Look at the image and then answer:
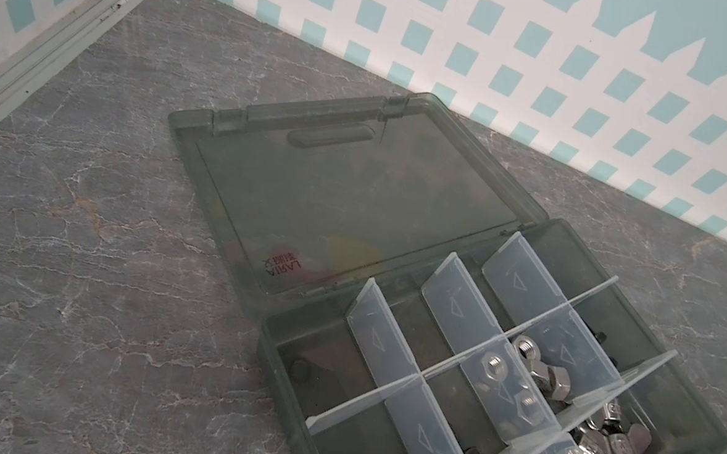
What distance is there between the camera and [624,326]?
35.9 centimetres

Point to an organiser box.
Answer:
(280, 364)

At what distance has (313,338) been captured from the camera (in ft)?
0.944

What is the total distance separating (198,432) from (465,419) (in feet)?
0.606

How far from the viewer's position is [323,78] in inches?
18.62

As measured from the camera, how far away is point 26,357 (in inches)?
8.71

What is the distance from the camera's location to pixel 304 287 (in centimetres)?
28.7

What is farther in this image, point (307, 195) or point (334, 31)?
point (334, 31)

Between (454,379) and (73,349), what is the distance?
0.259 metres

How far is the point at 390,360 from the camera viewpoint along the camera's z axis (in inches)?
10.28

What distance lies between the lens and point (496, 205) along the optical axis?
437mm

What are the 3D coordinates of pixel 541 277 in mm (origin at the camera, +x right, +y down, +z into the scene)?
(138, 38, 333)

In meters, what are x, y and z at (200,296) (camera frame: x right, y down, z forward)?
(-0.114, 0.046, 0.279)

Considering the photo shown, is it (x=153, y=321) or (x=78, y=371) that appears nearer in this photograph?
(x=78, y=371)

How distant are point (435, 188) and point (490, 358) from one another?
0.607 feet

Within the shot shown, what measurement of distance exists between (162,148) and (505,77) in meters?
0.406

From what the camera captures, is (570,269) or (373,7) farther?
(373,7)

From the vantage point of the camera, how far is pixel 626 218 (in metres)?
0.525
